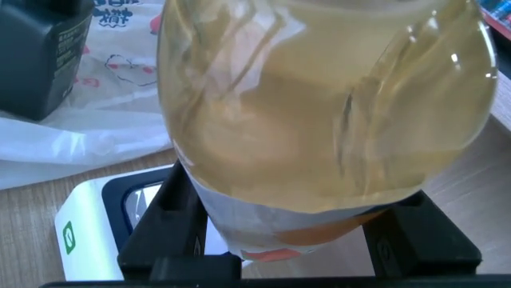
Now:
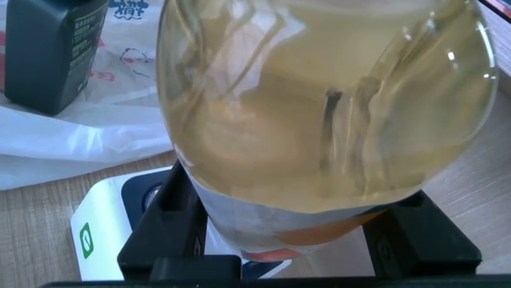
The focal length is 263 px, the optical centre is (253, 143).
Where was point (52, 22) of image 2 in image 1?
[36, 36]
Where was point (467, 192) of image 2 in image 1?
[436, 191]
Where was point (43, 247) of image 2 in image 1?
[28, 245]
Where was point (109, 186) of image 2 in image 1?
[91, 187]
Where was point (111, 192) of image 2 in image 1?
[92, 192]
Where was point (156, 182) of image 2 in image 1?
[136, 183]
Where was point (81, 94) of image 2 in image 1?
[66, 100]
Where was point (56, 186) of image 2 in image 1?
[41, 187]
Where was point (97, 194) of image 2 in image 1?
[79, 194]
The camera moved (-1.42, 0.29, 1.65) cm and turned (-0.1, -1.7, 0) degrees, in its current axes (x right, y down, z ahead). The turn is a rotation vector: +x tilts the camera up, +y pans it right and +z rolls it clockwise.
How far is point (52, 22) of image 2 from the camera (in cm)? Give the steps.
Same point in image 1: (36, 36)
Lens distortion: small
With the camera's turn undone = (36, 36) rotated by (0.1, 1.7, 0) degrees = (49, 38)
Disparity in y = 38 − 22 = 16 px
Pixels from centre = 38 − 143 = -105 px
Depth = (focal length × move down − pixels from centre × move ahead) ÷ disparity = (263 × 0.29 − (-105) × 1.65) ÷ 16 = (76.27 − (-173.25)) ÷ 16 = 249.52 ÷ 16 = 15.6 cm
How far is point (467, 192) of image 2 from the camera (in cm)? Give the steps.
Same point in image 1: (436, 191)
Lens distortion: small
With the camera's turn undone = (436, 191) rotated by (0.1, 1.7, 0) degrees = (448, 192)
Disparity in x = 448 − 467 = -19 px
Pixels from centre = 448 − 253 = 195 px
Depth = (focal length × move right − pixels from centre × move ahead) ÷ disparity = (263 × (-1.42) − 195 × 1.65) ÷ (-19) = (-373.46 − 321.75) ÷ (-19) = -695.21 ÷ (-19) = 36.6 cm
